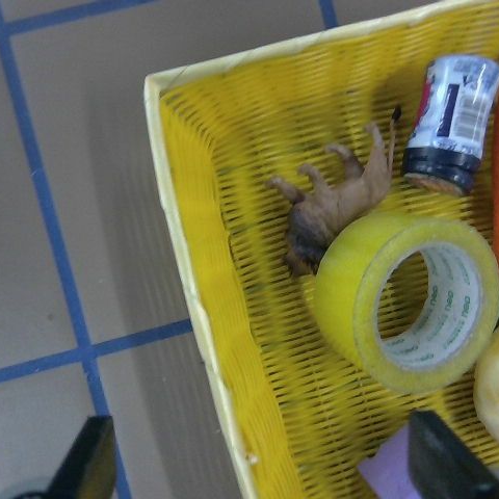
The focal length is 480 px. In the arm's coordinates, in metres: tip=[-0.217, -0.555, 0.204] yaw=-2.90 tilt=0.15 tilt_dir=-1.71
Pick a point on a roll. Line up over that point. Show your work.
Roll: at (418, 361)
Spot straight below the gripper: (231, 349)
Error right in the image ≈ 0.122 m
Error up in the image ≈ -0.011 m
Image right, in the arm's axes = (cos(yaw), sin(yaw)) = (cos(-2.90), sin(-2.90)) = (-0.971, -0.239)
Image up, in the arm's axes = (-sin(yaw), cos(yaw)) = (0.239, -0.971)
Move = error right × image right + error up × image up = 0.122 × (-0.971, -0.239) + (-0.011) × (0.239, -0.971) = (-0.121, -0.018) m
Goal = tip + move = (-0.217, -0.555) + (-0.121, -0.018) = (-0.338, -0.573) m
Distance to move = √((-0.121)² + (-0.018)²) = 0.122 m
Already lined up (within 0.02 m)? 0.122 ≥ 0.02, so no
